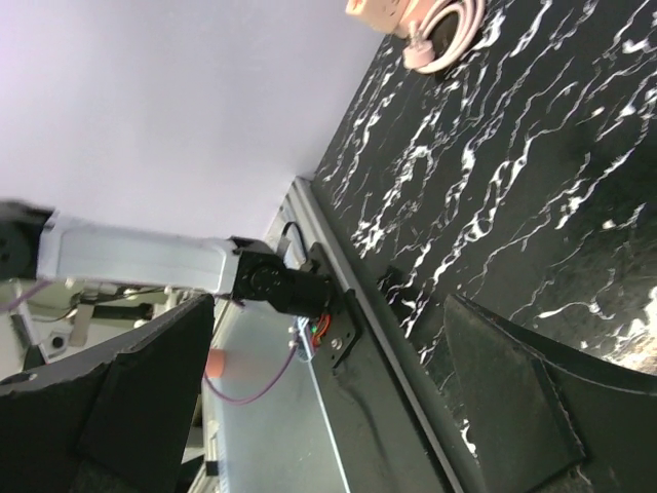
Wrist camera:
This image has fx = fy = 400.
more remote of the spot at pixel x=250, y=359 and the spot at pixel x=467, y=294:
the spot at pixel x=250, y=359
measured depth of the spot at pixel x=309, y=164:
79 cm
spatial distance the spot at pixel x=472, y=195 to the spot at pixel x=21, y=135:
67 cm
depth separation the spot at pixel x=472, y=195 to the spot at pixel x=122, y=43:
20 cm
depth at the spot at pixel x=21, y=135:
62 cm
